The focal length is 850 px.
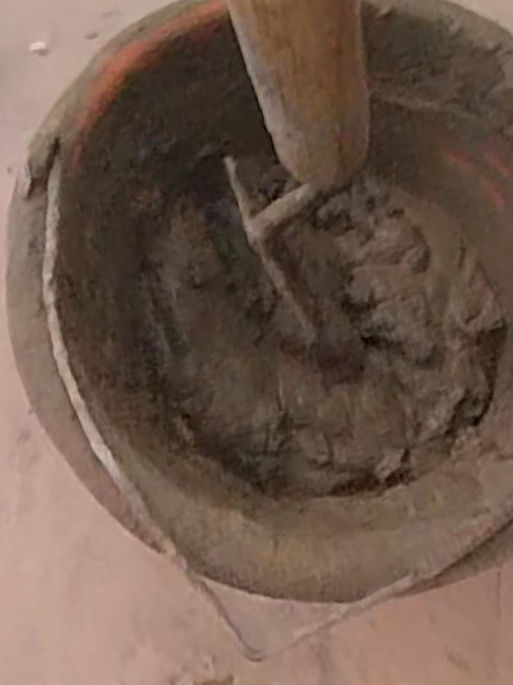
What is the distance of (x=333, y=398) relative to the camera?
15.64 inches

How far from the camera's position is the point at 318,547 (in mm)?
282

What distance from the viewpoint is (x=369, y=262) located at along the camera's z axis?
1.368 ft

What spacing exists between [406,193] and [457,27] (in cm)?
9.4

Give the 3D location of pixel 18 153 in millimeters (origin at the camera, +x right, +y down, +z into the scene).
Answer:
(-146, -117, 514)

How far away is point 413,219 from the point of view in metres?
0.424

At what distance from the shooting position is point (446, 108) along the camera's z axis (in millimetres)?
386

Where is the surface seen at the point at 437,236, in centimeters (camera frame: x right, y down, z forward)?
(9.0, -5.4, 42.1)

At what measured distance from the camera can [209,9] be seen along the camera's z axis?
1.176ft

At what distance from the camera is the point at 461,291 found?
41.1cm

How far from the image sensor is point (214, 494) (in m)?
0.376

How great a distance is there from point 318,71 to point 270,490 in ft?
0.679

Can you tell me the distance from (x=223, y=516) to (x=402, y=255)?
0.184 meters

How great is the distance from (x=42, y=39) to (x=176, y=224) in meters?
0.219

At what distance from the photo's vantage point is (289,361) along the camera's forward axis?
0.405m

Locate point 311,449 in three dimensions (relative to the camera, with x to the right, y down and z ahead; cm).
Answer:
(2.5, 4.7, 39.2)

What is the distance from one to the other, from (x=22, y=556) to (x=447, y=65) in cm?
31.0
